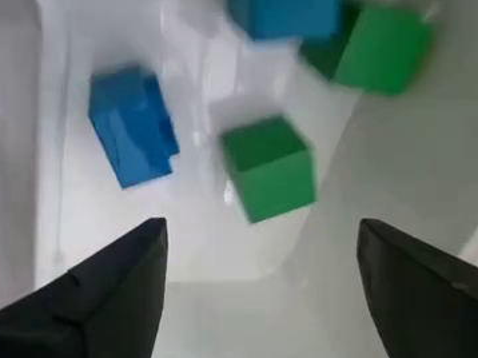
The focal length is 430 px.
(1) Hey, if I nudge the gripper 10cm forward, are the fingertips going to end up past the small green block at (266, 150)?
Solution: yes
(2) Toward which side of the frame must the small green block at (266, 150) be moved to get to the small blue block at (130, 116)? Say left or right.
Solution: left
